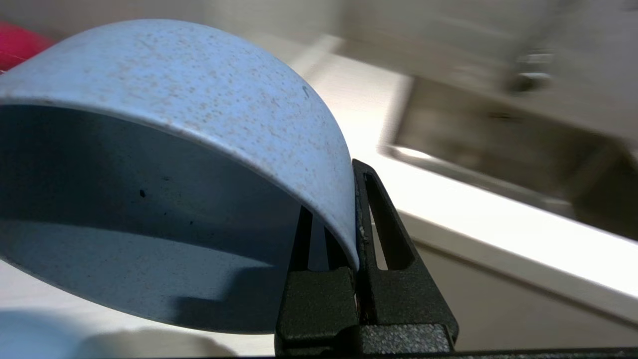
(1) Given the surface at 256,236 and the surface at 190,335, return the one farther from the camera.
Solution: surface at 190,335
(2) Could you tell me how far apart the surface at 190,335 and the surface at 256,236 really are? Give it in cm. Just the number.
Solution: 13.9
